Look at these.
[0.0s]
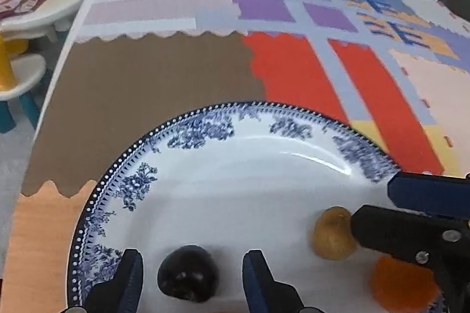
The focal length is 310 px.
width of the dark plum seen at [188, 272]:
2.8 centimeters.
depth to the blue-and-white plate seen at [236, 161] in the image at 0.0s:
18.6 centimeters.
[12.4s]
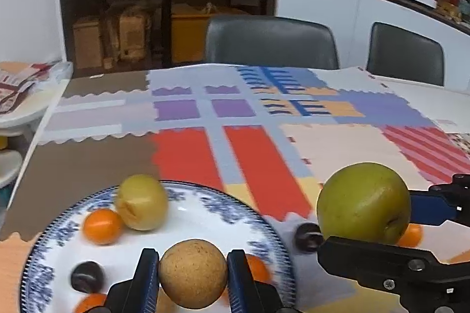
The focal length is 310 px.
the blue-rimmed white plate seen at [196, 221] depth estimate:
28.2 centimeters.
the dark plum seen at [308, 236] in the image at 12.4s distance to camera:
24.7 centimeters.
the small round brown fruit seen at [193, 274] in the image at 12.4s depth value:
10.7 centimeters.
